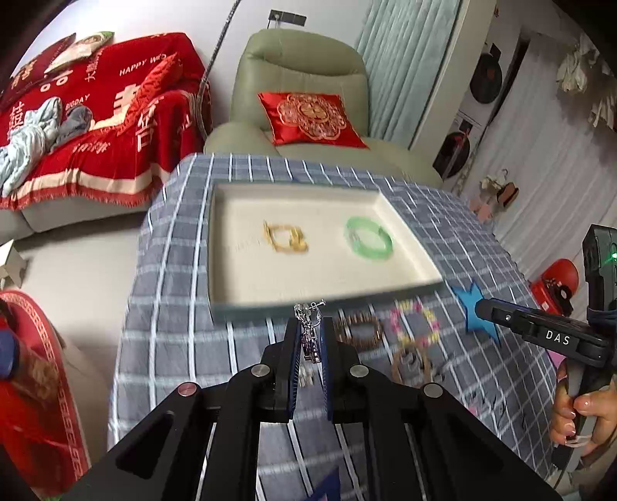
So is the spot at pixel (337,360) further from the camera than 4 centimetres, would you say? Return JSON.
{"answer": true}

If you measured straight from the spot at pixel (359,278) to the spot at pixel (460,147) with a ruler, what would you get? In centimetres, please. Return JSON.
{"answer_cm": 177.6}

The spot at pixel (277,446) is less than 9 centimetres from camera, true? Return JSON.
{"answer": false}

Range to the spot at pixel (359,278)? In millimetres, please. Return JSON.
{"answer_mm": 292}

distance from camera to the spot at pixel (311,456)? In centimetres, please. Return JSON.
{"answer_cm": 14.7}

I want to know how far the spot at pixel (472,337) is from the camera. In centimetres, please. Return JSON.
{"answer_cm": 27.0}

